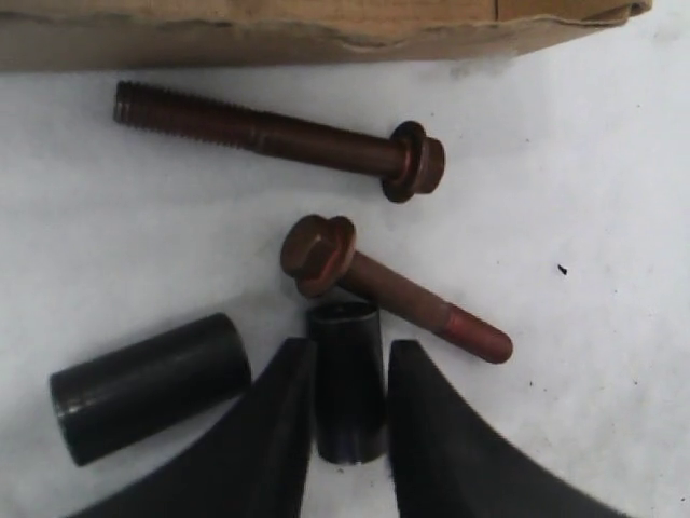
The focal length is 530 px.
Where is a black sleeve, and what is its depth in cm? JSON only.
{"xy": [345, 398], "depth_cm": 11.1}
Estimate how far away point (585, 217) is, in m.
0.172
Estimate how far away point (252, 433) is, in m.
0.078
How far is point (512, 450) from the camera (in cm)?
7.6
